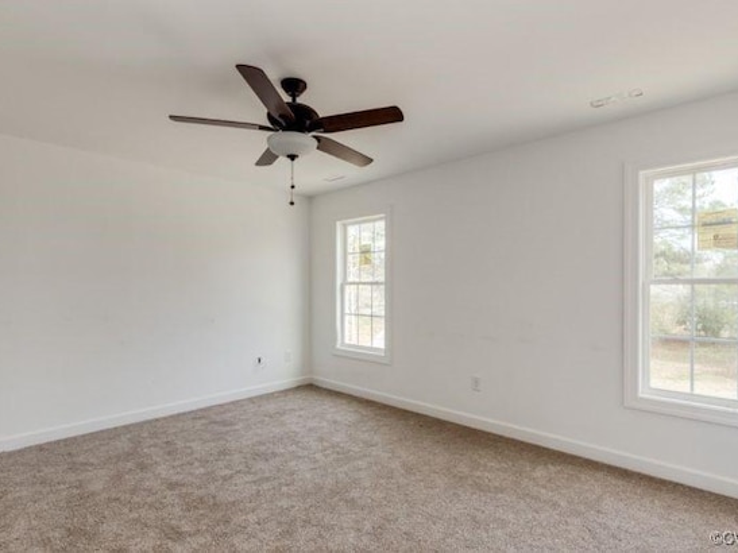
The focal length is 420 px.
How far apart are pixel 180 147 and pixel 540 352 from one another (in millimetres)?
3254

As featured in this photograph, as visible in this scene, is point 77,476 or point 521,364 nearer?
point 77,476

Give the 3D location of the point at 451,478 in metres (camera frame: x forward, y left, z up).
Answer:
(2.64, -0.51, -1.27)

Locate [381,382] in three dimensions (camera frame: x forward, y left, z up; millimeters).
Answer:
(4352, -121, -1100)

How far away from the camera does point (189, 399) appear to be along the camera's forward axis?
13.2 ft

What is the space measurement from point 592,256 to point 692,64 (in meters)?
1.25

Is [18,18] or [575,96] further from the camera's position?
[575,96]

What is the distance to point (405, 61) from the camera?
2113 millimetres

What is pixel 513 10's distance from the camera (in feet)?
5.69

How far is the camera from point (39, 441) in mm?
3127

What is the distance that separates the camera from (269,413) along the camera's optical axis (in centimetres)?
392

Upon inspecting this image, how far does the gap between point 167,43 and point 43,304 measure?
2.41 meters

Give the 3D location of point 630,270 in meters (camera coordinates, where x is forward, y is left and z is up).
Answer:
(2.75, -1.69, 0.04)

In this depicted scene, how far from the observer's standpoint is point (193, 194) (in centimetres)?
408

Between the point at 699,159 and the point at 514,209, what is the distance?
4.15 feet

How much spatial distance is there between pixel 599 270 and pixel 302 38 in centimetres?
238

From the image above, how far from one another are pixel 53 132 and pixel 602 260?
13.2ft

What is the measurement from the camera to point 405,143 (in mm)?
3293

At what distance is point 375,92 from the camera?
2431mm

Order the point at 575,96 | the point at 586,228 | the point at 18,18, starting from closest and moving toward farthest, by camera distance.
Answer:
the point at 18,18
the point at 575,96
the point at 586,228

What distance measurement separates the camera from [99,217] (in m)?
3.49

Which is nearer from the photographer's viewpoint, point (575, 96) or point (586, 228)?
point (575, 96)

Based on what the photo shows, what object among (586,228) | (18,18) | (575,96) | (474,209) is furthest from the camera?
(474,209)
